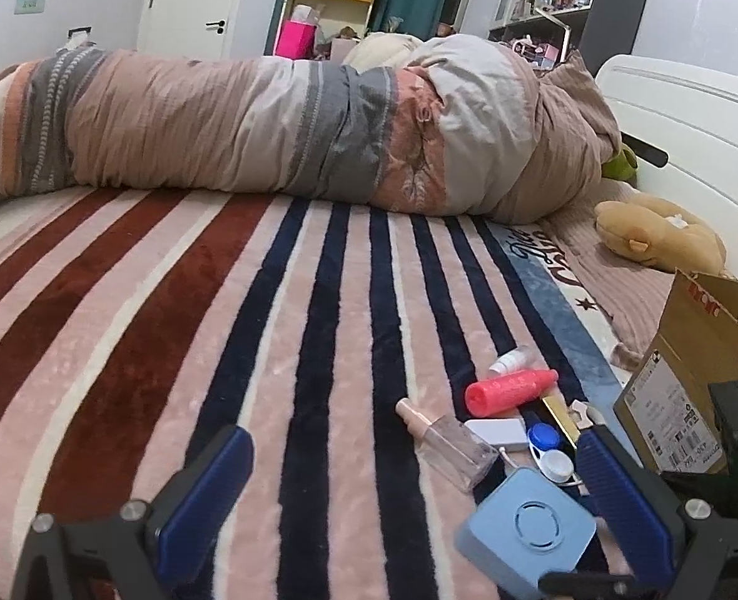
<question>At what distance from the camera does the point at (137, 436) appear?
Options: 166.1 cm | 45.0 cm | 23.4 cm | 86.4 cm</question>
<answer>23.4 cm</answer>
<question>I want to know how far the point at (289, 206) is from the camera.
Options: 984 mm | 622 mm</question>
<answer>622 mm</answer>
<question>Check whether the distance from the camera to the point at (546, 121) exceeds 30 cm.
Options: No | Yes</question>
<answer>Yes</answer>
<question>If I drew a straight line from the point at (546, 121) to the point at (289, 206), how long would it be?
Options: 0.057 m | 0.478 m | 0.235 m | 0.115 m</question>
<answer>0.478 m</answer>
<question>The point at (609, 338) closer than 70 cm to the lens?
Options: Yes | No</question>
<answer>Yes</answer>
